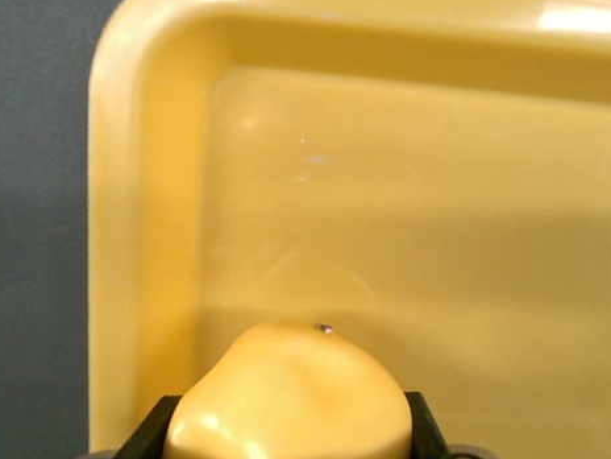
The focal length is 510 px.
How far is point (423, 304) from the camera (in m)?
0.174
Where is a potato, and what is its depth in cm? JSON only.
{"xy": [285, 438], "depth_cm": 11.9}
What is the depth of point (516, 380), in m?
0.180
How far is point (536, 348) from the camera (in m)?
0.178
